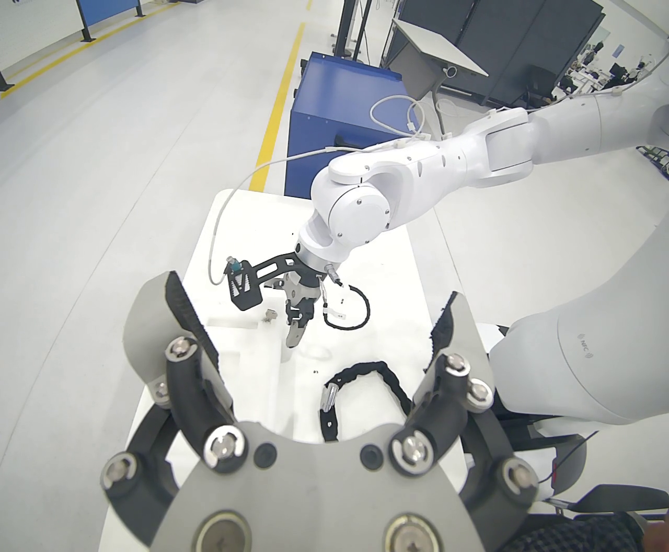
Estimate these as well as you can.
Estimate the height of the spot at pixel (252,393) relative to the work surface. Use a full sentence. Relative to the work surface, the height of the spot at pixel (252,393) is 34 millimetres.
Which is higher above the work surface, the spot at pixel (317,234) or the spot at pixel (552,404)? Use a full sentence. The one that's higher is the spot at pixel (317,234).
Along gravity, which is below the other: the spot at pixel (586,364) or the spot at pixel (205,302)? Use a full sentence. The one that's lower is the spot at pixel (205,302).
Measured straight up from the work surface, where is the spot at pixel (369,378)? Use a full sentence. The spot at pixel (369,378) is 0 millimetres above the work surface.
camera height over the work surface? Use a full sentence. The camera is 509 millimetres above the work surface.
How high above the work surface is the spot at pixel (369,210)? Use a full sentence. Relative to the work surface, the height of the spot at pixel (369,210) is 333 millimetres.
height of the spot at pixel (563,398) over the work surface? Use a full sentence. Measured up from the work surface, the spot at pixel (563,398) is at 159 millimetres.
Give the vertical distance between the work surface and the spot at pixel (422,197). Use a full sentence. Measured up from the work surface, the spot at pixel (422,197) is at 337 millimetres.
